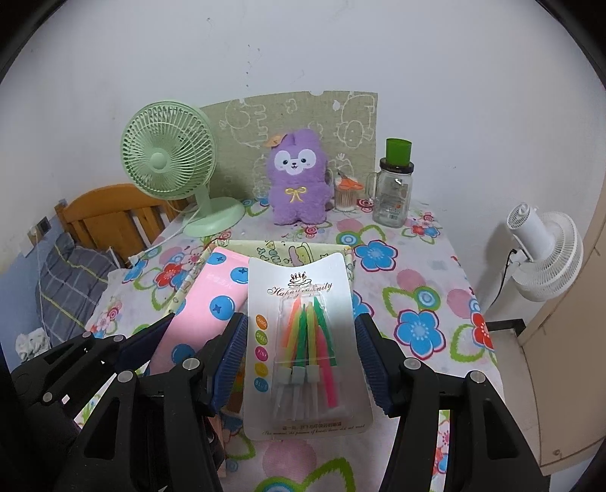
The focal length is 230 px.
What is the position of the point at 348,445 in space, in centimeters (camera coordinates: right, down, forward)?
(5.1, 20.0, 18.9)

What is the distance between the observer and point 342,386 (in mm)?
105

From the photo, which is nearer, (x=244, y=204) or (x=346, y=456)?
(x=346, y=456)

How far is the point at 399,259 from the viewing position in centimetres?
40.5

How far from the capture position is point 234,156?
56.3cm

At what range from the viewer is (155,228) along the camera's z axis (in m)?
0.716

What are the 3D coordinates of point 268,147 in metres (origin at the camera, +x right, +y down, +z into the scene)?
(-0.083, -0.284, 0.540)

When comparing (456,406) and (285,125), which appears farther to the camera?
(285,125)

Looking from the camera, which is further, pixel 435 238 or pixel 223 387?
pixel 435 238

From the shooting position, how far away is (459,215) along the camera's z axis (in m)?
0.569

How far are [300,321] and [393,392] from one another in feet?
0.237

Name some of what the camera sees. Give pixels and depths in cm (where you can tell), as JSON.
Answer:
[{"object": "purple plush", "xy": [297, 178], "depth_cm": 46.8}, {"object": "white fan", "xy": [545, 257]}, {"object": "carded candle pack", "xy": [307, 333], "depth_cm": 12.5}, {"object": "pink tube", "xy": [216, 299], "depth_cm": 13.7}]

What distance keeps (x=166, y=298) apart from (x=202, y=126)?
0.319 metres

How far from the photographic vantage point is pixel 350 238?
1.514 ft

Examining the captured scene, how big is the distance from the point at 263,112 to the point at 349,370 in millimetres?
567

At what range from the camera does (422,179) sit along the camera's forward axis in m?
0.530

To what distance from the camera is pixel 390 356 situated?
0.080m

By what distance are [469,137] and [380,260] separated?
1.406ft
